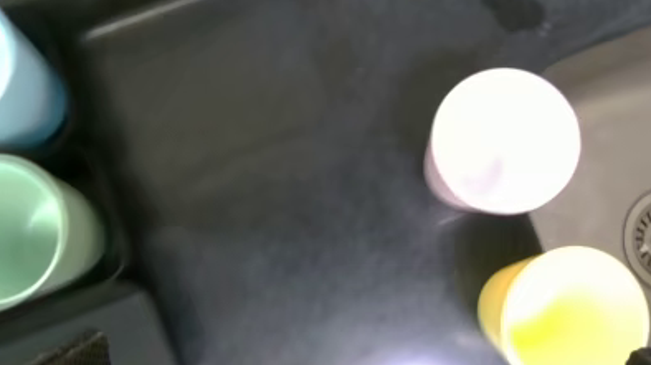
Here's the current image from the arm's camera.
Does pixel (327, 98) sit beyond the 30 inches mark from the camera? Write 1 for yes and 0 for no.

0

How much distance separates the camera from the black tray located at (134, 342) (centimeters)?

33.6 centimeters

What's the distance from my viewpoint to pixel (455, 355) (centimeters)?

34.8 centimeters

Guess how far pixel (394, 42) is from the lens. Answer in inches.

15.1 inches

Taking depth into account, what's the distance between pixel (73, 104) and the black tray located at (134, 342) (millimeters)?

155 millimeters

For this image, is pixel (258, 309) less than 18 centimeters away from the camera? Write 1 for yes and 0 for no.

0

